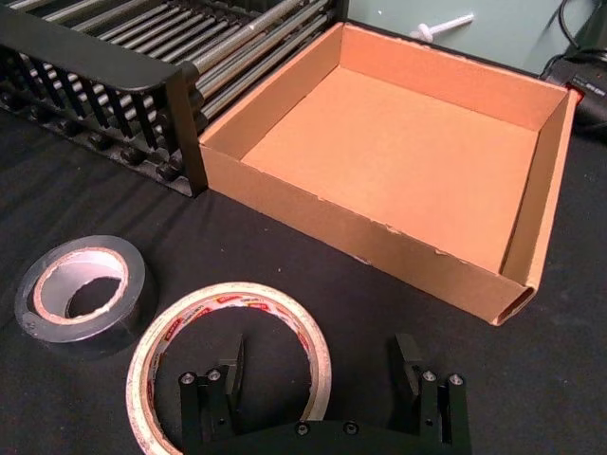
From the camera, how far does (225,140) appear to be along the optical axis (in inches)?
9.71

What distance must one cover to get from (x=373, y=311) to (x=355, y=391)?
0.044 meters

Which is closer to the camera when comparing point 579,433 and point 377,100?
point 579,433

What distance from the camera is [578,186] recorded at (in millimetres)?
271

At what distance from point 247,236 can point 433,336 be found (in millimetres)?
122

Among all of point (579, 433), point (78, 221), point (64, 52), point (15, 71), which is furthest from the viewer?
point (15, 71)

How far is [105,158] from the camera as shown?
27.2 cm

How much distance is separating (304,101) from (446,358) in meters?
0.233

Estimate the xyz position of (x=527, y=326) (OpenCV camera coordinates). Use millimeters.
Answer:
(121, 51, 202)

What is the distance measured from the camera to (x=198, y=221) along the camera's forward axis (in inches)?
9.38

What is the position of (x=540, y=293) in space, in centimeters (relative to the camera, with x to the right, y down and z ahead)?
(13.6, 3.5, 21.5)

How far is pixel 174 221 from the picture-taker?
23.8 centimetres

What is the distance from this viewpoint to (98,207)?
0.243m

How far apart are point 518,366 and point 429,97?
24.2 cm

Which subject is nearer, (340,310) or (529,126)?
(340,310)

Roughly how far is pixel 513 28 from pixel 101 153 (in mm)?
396

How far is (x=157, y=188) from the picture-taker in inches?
10.03

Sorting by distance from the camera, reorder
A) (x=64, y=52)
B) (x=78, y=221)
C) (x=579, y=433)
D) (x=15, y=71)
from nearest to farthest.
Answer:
(x=579, y=433), (x=64, y=52), (x=78, y=221), (x=15, y=71)

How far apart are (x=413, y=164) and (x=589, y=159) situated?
0.469 feet

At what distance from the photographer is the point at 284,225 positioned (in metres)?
0.239

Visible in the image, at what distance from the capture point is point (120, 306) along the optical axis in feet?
0.574

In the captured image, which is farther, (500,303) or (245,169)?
(245,169)

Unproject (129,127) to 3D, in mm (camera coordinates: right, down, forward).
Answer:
(-120, -72, 252)
